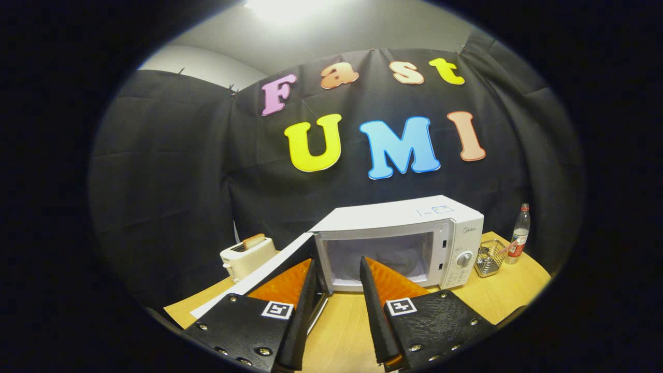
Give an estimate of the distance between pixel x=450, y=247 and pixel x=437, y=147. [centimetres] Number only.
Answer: 57.0
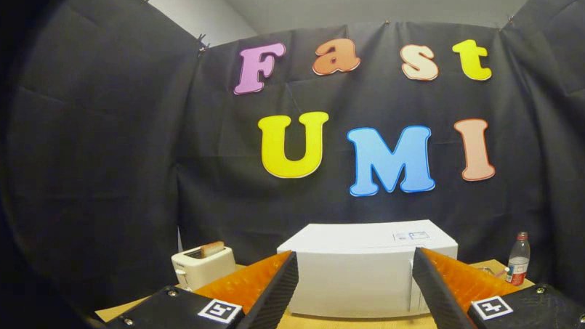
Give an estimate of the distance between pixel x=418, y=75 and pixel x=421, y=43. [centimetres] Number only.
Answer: 24.3
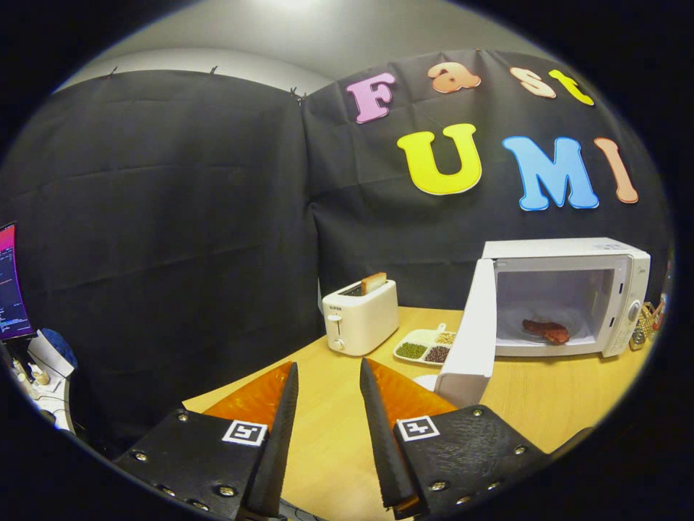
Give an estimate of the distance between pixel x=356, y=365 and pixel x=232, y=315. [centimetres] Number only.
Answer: 47.9
